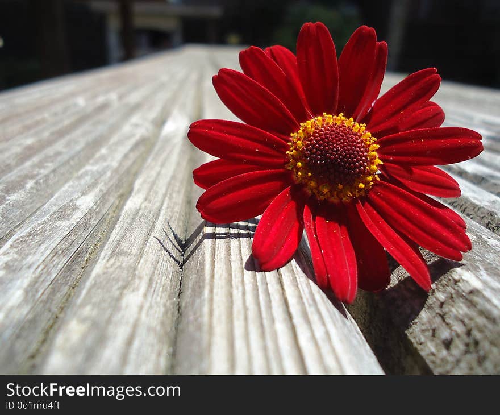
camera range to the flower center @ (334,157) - 4 inches.
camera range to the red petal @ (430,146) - 4 inches.
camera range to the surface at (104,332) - 3 inches.
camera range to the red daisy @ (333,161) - 4 inches.
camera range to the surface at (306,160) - 4 inches.
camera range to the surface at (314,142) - 4 inches.
